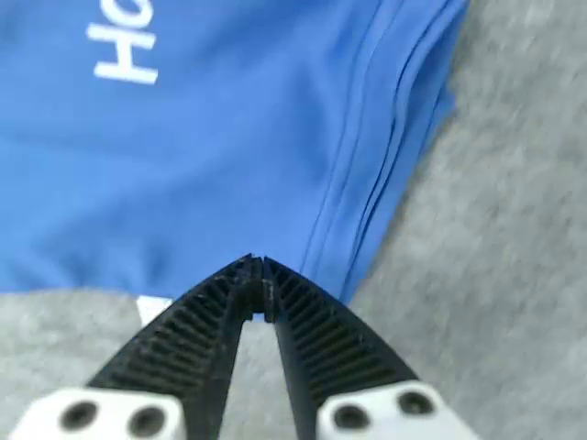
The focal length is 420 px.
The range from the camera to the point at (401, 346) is twenty-one centimetres.
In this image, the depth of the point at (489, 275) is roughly nineteen centimetres.
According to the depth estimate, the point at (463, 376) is twenty-two centimetres from the camera.
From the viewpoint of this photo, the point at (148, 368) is nine centimetres away.
